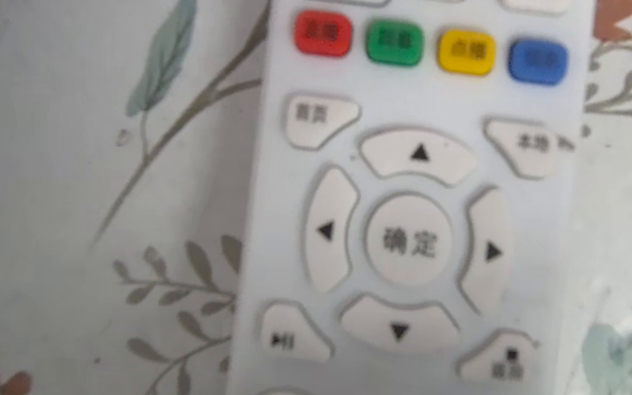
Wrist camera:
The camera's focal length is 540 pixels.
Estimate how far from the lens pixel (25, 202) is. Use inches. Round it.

It's 4 in away.

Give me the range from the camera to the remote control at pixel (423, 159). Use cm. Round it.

8 cm, roughly.

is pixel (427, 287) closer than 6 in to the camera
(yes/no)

Yes

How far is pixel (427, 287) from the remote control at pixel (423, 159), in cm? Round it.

That's roughly 2 cm.

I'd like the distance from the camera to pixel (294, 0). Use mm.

Estimated at 81 mm.

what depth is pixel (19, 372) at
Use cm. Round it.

Pixel (19, 372) sits about 11 cm away.

